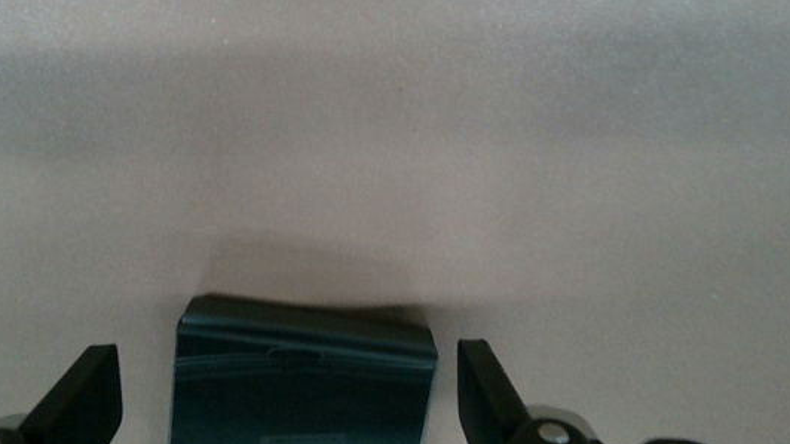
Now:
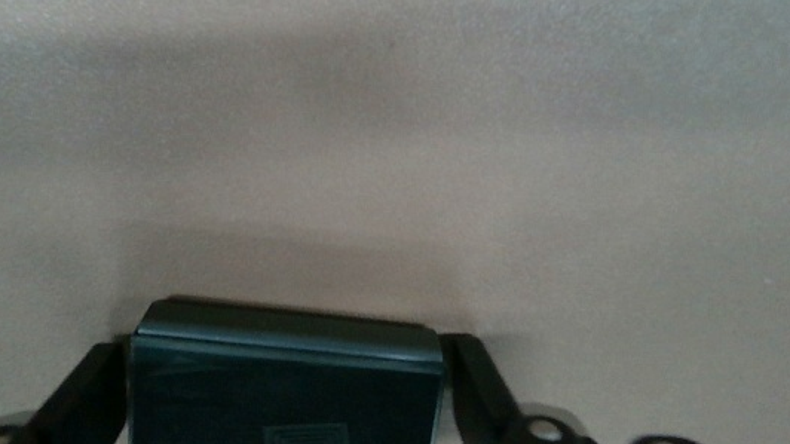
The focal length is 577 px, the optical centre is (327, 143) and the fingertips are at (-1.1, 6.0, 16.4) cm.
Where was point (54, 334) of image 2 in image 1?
[108, 321]
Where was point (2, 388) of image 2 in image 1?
[60, 366]
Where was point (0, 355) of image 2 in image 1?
[60, 338]
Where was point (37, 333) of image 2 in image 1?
[94, 319]
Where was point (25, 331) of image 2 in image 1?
[83, 319]
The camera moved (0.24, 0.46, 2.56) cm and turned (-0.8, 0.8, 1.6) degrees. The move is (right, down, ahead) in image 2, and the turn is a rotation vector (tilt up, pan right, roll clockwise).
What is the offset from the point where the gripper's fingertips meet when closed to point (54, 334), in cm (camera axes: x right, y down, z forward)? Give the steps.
Match in image 1: (108, 321)
Lens distortion: small
Corrected for the turn = (108, 321) rotated by (0.8, -0.8, -1.6) degrees = (105, 319)
Disparity in x = 105 - 54 = 51 px
Pixels from centre = 105 - 327 = -222 px
Depth = (focal length * move right - pixels from centre * move ahead) / disparity = (577 * 0.24 - (-222) * 2.56) / 51 = (138.48 - (-568.32)) / 51 = 706.8 / 51 = 13.9 cm
Right of the camera = (x - centre x) * depth / focal length = (54 - 327) * 13.9 / 577 = -6.6 cm
Down from the camera = (y - centre y) * depth / focal length = (334 - 143) * 13.9 / 577 = 4.6 cm
From the fingertips = (right, down, depth) - fingertips = (-6.6, 4.6, 13.9) - (-1.1, 6.0, 16.4) = (-5.5, -1.4, -2.5) cm
Between the fingers? no
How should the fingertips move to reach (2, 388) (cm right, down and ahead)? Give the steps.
Match in image 1: (60, 366)
Lens distortion: small
Corrected for the turn = (60, 366) rotated by (0.8, -0.8, -1.6) degrees = (58, 366)
Disparity in x = 58 - 2 = 56 px
Pixels from centre = 58 - 327 = -269 px
Depth = (focal length * move right - pixels from centre * move ahead) / disparity = (577 * 0.24 - (-269) * 2.56) / 56 = (138.48 - (-688.64)) / 56 = 827.12 / 56 = 14.8 cm
Right of the camera: about -8.5 cm
Down from the camera: about 6.4 cm
From the fingertips = (right, down, depth) - fingertips = (-8.5, 6.4, 14.8) - (-1.1, 6.0, 16.4) = (-7.4, 0.4, -1.6) cm
Between the fingers? no
